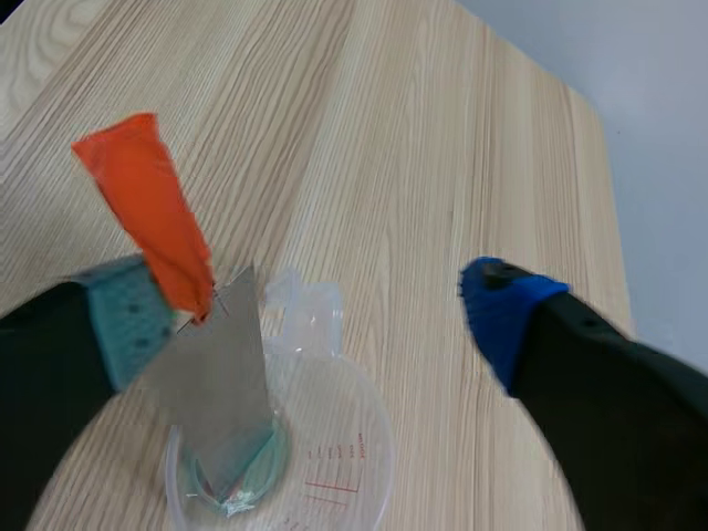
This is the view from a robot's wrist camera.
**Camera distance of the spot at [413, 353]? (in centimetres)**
32 cm

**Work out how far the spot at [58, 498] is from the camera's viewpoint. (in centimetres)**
19 cm

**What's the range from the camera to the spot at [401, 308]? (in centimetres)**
33 cm

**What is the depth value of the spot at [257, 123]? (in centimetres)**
32 cm

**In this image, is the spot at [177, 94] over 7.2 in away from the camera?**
yes

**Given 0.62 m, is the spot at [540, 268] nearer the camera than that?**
yes

